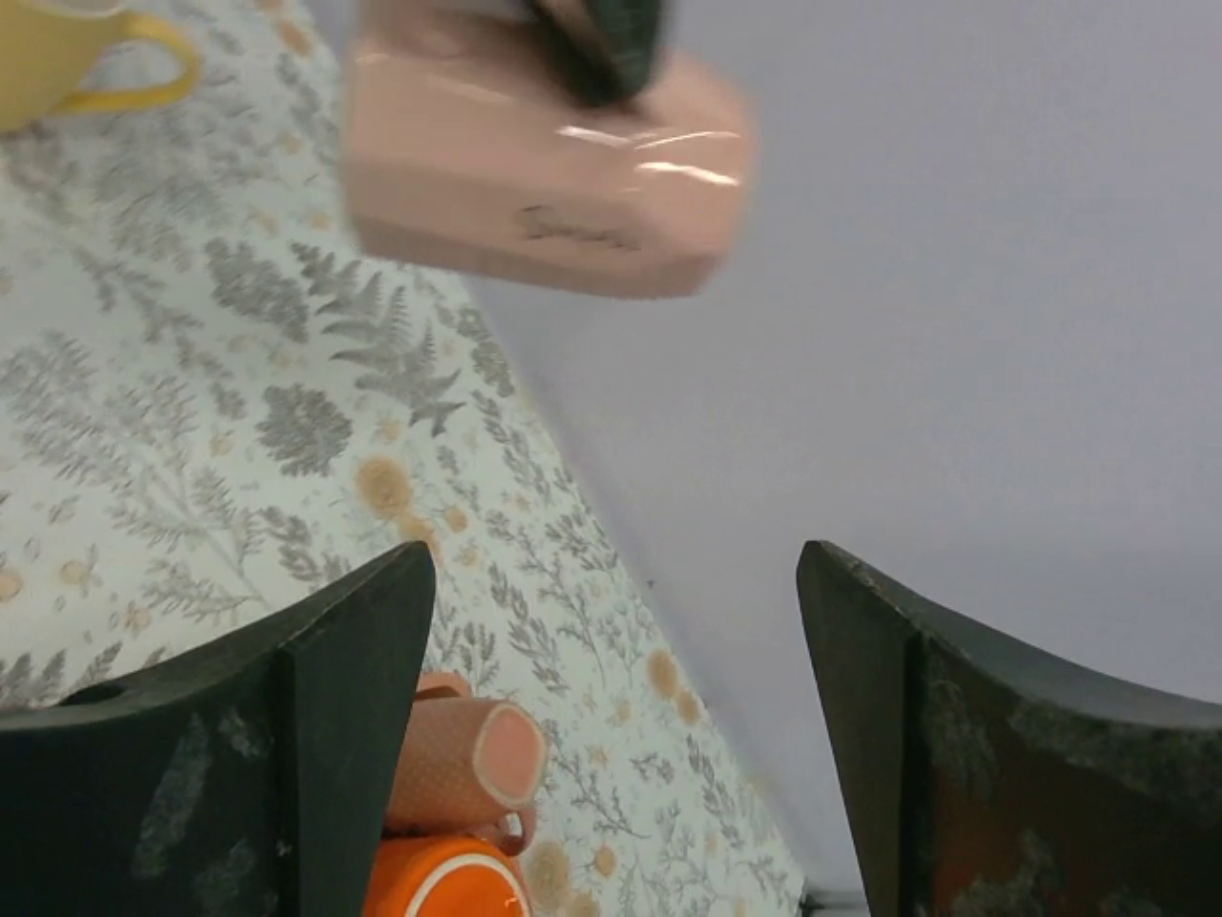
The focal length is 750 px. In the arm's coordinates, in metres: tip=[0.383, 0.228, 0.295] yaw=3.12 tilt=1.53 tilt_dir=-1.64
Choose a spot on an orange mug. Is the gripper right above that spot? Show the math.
Orange mug: at (449, 883)
Spot straight below the gripper: (81, 793)
Error right in the image ≈ 0.112 m
Error up in the image ≈ -0.030 m
Image right, in the arm's axes = (cos(yaw), sin(yaw)) = (cos(3.12), sin(3.12)) = (-1.000, 0.022)
Image up, in the arm's axes = (-sin(yaw), cos(yaw)) = (-0.022, -1.000)
Move = error right · image right + error up · image up = 0.112 · (-1.000, 0.022) + (-0.030) · (-0.022, -1.000) = (-0.111, 0.032) m
Target = tip + move = (0.383, 0.228) + (-0.111, 0.032) = (0.272, 0.260) m
Distance to move = √((-0.111)² + 0.032²) = 0.116 m
Lined up (within 0.02 m)? 0.116 ≥ 0.02, so no
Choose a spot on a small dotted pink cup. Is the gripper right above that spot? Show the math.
Small dotted pink cup: at (468, 761)
Spot straight below the gripper: (81, 793)
Error right in the image ≈ 0.113 m
Error up in the image ≈ 0.017 m
Image right, in the arm's axes = (cos(yaw), sin(yaw)) = (cos(3.12), sin(3.12)) = (-1.000, 0.022)
Image up, in the arm's axes = (-sin(yaw), cos(yaw)) = (-0.022, -1.000)
Move = error right · image right + error up · image up = 0.113 · (-1.000, 0.022) + 0.017 · (-0.022, -1.000) = (-0.113, -0.015) m
Target = tip + move = (0.383, 0.228) + (-0.113, -0.015) = (0.270, 0.213) m
Distance to move = √((-0.113)² + (-0.015)²) = 0.114 m
Lined up (within 0.02 m)? 0.114 ≥ 0.02, so no
